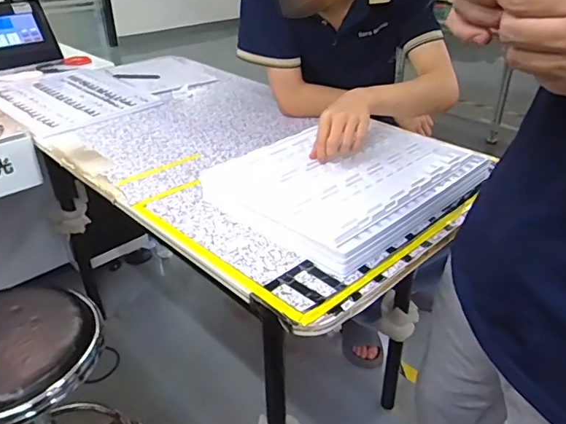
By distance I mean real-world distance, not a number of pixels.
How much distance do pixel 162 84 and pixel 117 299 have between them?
2.757 feet

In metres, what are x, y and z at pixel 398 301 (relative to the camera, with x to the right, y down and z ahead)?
(0.276, 0.213, 1.164)

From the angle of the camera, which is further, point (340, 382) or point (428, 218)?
point (340, 382)

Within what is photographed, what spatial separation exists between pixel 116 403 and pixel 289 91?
3.173 feet

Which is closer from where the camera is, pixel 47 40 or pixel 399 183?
pixel 399 183

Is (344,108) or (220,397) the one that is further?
(220,397)

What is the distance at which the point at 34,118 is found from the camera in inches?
44.14

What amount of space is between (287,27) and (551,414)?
859 mm

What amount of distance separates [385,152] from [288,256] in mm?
330

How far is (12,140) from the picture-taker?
1024 millimetres

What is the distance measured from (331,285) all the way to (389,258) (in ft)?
0.305

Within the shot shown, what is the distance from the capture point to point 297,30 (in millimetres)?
1038

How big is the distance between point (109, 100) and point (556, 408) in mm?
1145

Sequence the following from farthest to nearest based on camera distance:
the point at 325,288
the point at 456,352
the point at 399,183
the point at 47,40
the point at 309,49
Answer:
the point at 47,40 → the point at 309,49 → the point at 399,183 → the point at 456,352 → the point at 325,288

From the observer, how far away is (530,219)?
1.543 feet

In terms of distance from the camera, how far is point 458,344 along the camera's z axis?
692 mm

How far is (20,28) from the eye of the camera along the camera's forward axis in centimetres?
154.4

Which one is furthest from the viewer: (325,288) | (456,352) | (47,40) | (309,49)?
(47,40)

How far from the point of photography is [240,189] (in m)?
0.810

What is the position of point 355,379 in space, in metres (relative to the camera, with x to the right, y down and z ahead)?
(0.209, 0.483, 1.405)

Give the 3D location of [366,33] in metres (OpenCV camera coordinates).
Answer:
(0.179, -0.382, 1.040)

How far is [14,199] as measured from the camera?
63.79 inches

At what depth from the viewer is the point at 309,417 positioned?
1280 millimetres
